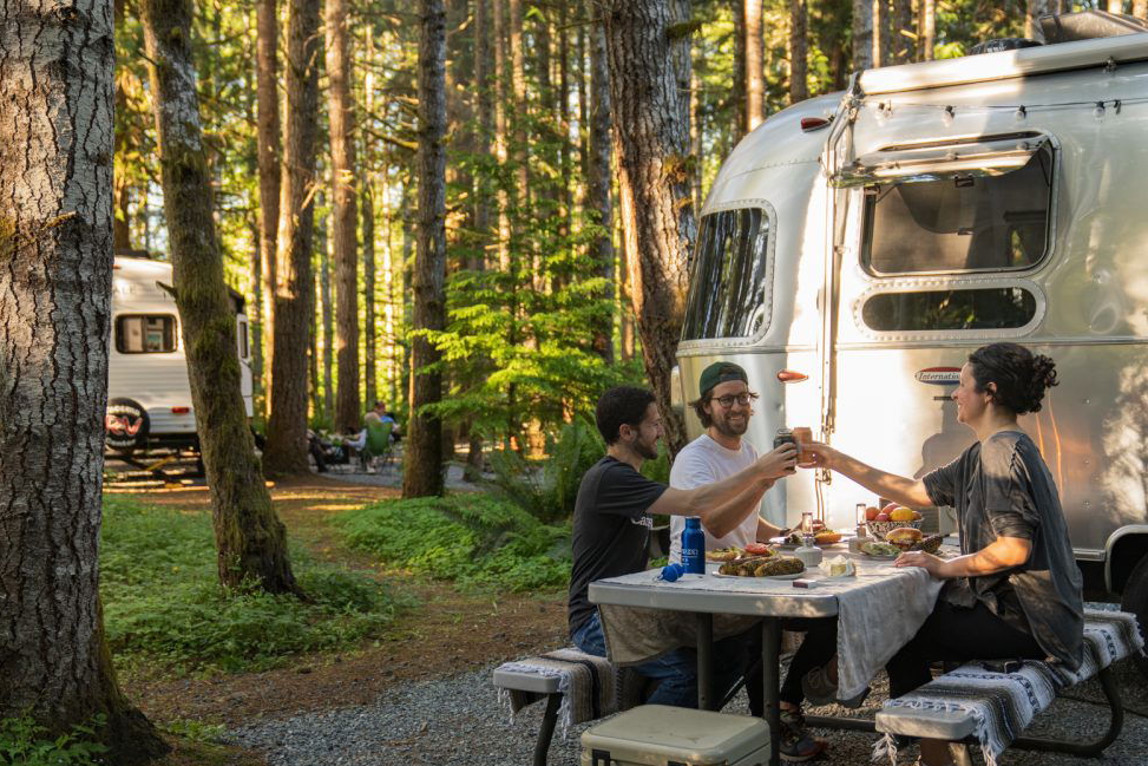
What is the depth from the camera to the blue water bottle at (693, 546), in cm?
457.0
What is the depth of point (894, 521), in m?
5.408
